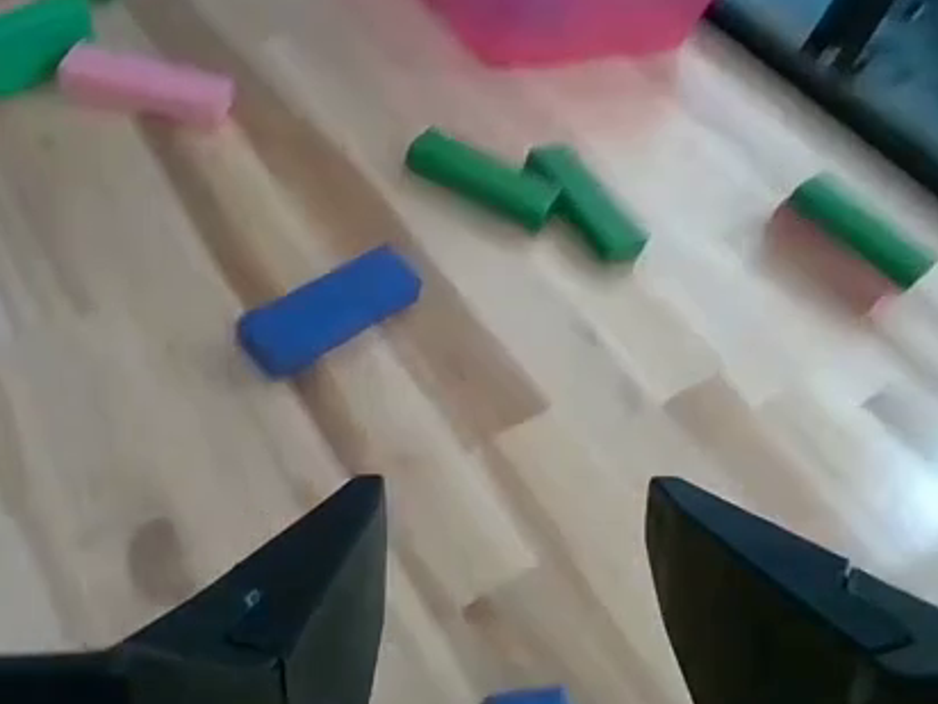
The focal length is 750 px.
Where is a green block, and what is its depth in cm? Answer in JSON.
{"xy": [19, 44], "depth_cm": 33.4}
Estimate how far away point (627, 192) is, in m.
0.394
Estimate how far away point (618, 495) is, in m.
0.277
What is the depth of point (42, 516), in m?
0.229
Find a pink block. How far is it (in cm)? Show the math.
Location: (110, 80)
Opposite edges: (59, 68), (231, 104)
Size in pixels = √((231 − 59)² + (104 − 68)²) = 176 px
True size ≈ 7.8 cm
Distance = focal length × true size / size in pixels = 750 × 7.8 / 176 = 33.2 cm
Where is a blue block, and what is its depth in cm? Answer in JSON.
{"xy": [297, 329], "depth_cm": 27.6}
